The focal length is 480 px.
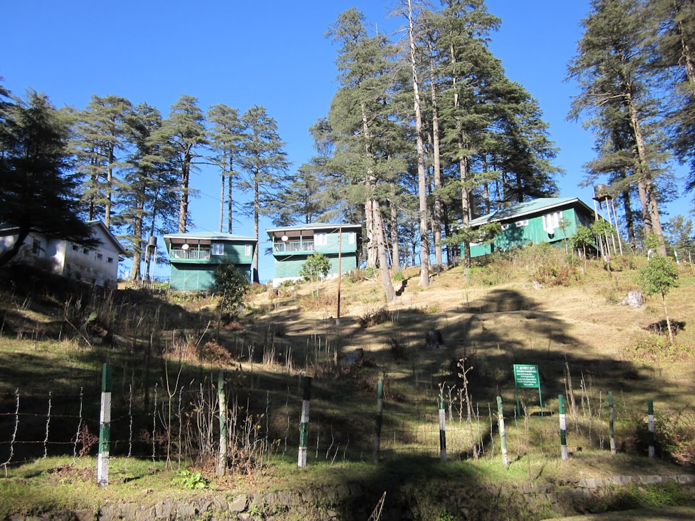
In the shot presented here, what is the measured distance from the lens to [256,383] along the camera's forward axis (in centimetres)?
1143

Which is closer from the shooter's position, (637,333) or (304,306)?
(637,333)

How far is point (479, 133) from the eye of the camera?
115ft

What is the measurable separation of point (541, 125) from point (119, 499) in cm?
3916

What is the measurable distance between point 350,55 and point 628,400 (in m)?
29.5

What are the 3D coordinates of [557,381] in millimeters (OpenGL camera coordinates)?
(6074, -3495, -13953)

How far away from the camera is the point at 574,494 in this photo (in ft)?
24.4

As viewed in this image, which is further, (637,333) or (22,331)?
(637,333)

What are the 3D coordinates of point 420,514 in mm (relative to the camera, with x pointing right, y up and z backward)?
(987, -3420, -6480)

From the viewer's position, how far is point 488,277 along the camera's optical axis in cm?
2766

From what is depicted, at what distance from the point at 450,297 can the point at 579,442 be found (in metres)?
16.1

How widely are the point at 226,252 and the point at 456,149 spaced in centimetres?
2177

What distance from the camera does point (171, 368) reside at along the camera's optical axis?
36.6 feet

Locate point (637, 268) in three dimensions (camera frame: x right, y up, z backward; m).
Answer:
(14.47, -0.40, -24.00)

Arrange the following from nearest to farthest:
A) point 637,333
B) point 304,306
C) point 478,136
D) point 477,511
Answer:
point 477,511 → point 637,333 → point 304,306 → point 478,136

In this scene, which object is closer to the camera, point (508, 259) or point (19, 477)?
point (19, 477)

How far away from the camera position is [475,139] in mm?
33938

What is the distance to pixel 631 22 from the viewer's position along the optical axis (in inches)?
1037

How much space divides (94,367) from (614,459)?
10.6 metres

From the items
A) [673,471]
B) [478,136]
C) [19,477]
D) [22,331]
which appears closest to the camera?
[19,477]

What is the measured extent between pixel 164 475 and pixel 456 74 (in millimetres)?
33786

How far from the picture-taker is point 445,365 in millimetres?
15305

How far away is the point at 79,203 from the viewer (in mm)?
18812
